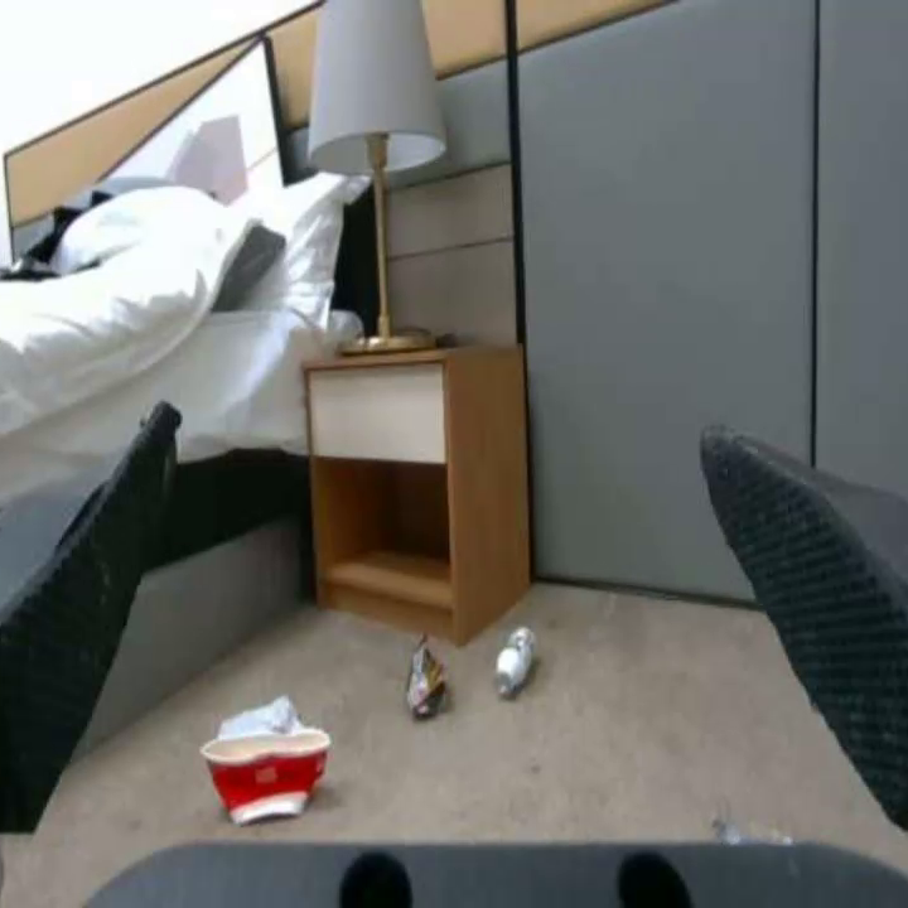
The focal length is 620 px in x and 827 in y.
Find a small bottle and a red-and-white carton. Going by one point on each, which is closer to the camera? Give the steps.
Small bottle: at (513, 662), depth ≈ 100.1 cm
Red-and-white carton: at (267, 774), depth ≈ 78.0 cm
Compare the depths: 78.0 < 100.1
Closer to the camera: red-and-white carton
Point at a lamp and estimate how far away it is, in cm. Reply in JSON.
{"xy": [377, 153], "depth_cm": 135.3}
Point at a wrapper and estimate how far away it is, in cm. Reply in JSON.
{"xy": [426, 679], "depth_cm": 99.9}
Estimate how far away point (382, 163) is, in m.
1.362
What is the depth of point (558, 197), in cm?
134.3
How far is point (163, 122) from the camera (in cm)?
189.1
